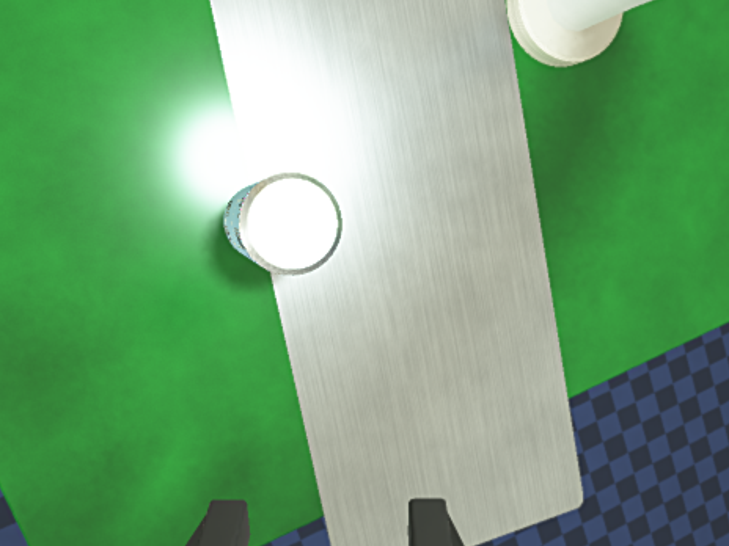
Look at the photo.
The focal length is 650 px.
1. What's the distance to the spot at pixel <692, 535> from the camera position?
Depth: 141.8 centimetres.
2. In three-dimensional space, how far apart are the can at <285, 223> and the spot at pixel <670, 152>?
Around 37.4 centimetres.
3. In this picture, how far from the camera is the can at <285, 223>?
Estimated at 32.7 centimetres.
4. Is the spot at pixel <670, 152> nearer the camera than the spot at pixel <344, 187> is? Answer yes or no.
No
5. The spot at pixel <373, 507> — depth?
Its depth is about 49.8 centimetres.
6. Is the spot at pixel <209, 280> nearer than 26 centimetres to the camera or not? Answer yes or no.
No
